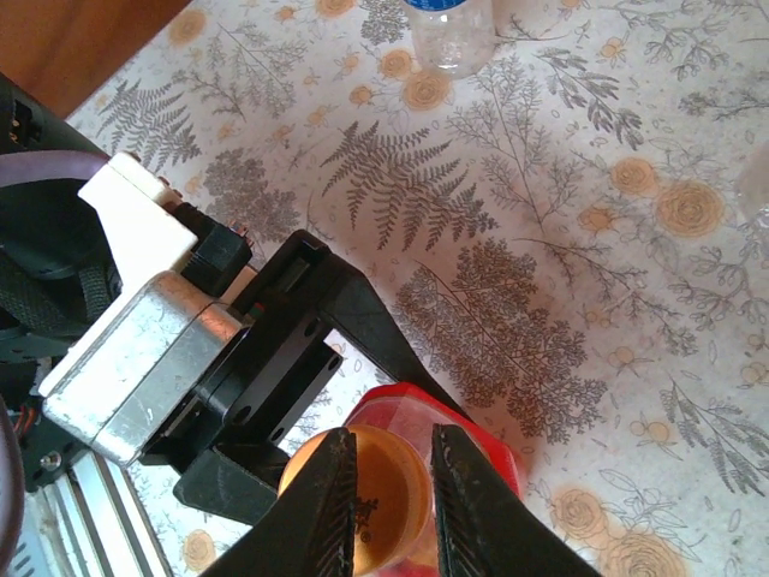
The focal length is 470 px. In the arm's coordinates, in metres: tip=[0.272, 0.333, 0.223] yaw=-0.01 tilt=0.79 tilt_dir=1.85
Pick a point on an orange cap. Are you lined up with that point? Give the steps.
Orange cap: at (374, 500)
Spot straight below the gripper: (396, 449)
Offset right in the image ≈ -0.004 m
Offset up in the image ≈ -0.010 m
Image right, in the arm's axes = (cos(yaw), sin(yaw)) = (cos(-0.01), sin(-0.01)) = (1.000, -0.010)
Image up, in the arm's axes = (-sin(yaw), cos(yaw)) = (0.010, 1.000)
Move = offset right × image right + offset up × image up = -0.004 × (1.000, -0.010) + (-0.010) × (0.010, 1.000) = (-0.004, -0.010) m
New position = tip + move = (0.272, 0.333) + (-0.004, -0.010) = (0.268, 0.323) m
Length of the move = √((-0.004)² + (-0.010)²) = 0.011 m
Lined up (within 0.02 m)? 0.011 < 0.02, so yes
